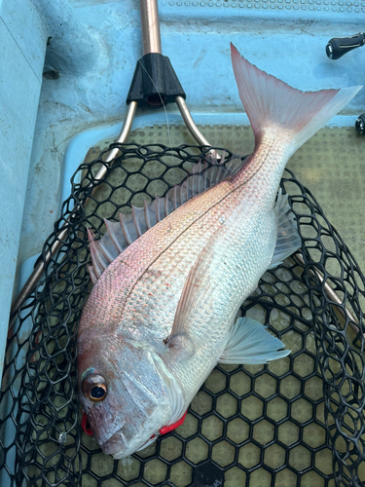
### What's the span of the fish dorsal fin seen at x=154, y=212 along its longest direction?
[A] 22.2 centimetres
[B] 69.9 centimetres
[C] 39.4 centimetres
[A]

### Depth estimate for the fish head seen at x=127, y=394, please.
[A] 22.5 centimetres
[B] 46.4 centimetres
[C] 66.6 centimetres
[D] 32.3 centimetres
[C]

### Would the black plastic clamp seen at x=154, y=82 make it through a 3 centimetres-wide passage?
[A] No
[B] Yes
[A]

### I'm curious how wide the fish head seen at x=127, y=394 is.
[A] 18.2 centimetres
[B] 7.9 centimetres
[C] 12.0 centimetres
[C]

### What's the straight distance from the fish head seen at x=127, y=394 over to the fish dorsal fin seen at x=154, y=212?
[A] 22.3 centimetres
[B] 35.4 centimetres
[A]

